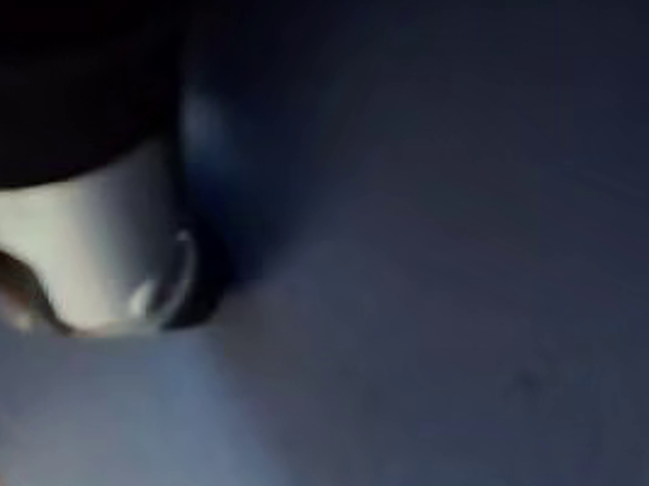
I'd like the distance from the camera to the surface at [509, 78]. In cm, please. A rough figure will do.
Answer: From the lens, the surface at [509, 78] is about 7 centimeters away.
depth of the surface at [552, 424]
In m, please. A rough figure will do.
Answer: Looking through the camera, the surface at [552, 424] is about 0.08 meters away.
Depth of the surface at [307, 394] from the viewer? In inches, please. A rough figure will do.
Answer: The surface at [307, 394] appears at a camera distance of 4 inches.
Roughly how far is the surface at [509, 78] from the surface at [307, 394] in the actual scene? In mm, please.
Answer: Measured point to point, the surface at [509, 78] and the surface at [307, 394] are 49 millimeters apart.
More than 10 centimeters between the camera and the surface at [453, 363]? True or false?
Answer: False.
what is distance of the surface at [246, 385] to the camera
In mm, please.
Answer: Along the camera's viewing axis, the surface at [246, 385] is 104 millimeters out.
